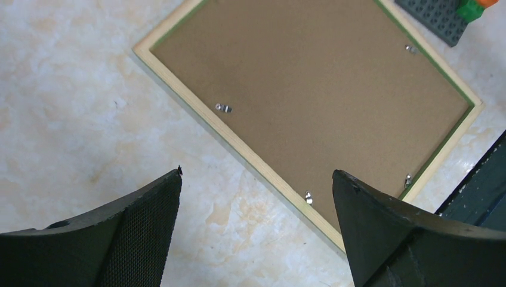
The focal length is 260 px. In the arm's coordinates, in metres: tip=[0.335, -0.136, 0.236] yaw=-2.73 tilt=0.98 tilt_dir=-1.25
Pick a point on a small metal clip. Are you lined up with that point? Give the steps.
Small metal clip: at (222, 107)
Where the gripper would land if lowered straight down: (236, 173)
Offset right in the picture ≈ -0.022 m
Offset up in the picture ≈ 0.090 m
Picture right, in the arm's axes = (cos(yaw), sin(yaw)) = (cos(-2.73), sin(-2.73)) = (-0.916, -0.400)
Picture up, in the arm's axes = (-sin(yaw), cos(yaw)) = (0.400, -0.916)
Move = offset right × picture right + offset up × picture up = -0.022 × (-0.916, -0.400) + 0.090 × (0.400, -0.916) = (0.056, -0.074) m
Target = tip + move = (0.335, -0.136) + (0.056, -0.074) = (0.391, -0.210) m
Distance to move = √(0.056² + (-0.074)²) = 0.093 m
Lined up (within 0.02 m)? 0.093 ≥ 0.02, so no
